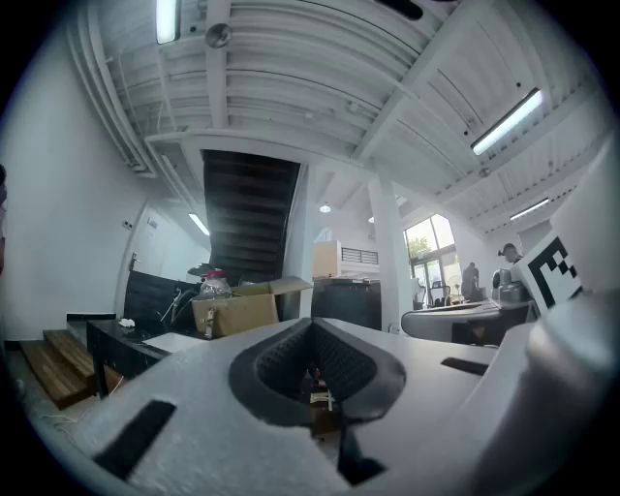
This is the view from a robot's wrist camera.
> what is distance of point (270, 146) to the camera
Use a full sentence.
Seen from the camera, point (270, 146) lies at a depth of 1.46 meters.
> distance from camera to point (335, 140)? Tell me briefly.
From the lens, point (335, 140) is about 1.65 meters away.
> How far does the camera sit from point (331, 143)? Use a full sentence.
From the look of it, point (331, 143) is 1.62 meters from the camera.
